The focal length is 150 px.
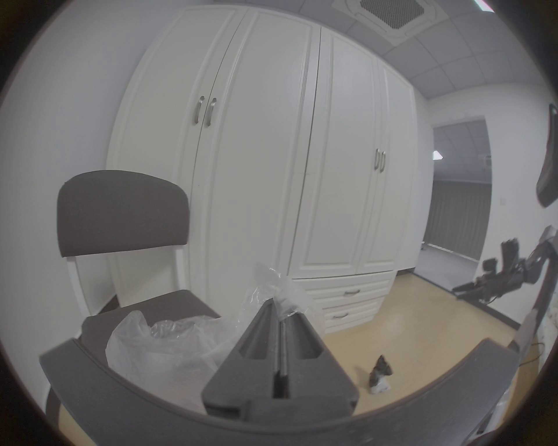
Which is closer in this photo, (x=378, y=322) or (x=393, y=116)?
(x=393, y=116)

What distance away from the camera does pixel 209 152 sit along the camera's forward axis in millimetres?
459

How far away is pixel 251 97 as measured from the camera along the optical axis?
448mm

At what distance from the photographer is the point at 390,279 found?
2.725 ft

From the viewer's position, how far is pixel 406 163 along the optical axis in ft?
2.269

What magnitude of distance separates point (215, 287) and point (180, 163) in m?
0.490

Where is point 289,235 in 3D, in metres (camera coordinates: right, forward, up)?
(0.042, 0.591, -0.045)

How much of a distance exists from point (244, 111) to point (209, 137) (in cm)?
15.6

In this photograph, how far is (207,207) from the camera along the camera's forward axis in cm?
49.4

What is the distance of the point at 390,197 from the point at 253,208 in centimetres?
72.6

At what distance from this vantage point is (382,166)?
64.3cm

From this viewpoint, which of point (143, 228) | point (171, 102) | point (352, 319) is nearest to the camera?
point (143, 228)

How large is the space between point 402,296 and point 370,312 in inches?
30.71

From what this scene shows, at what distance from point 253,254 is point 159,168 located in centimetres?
47.0

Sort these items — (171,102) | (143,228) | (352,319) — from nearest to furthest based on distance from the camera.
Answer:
(143,228) < (171,102) < (352,319)

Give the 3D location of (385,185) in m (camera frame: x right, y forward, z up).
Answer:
(0.555, 0.674, 0.202)

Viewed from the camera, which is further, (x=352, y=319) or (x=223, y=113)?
(x=352, y=319)

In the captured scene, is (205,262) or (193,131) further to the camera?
(205,262)

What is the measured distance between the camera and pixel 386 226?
0.732 m

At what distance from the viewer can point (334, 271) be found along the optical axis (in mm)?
689

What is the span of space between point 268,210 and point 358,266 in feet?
1.879

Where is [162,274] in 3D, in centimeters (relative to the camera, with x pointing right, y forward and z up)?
(-46.4, 48.7, -20.2)

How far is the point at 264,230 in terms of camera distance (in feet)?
1.843
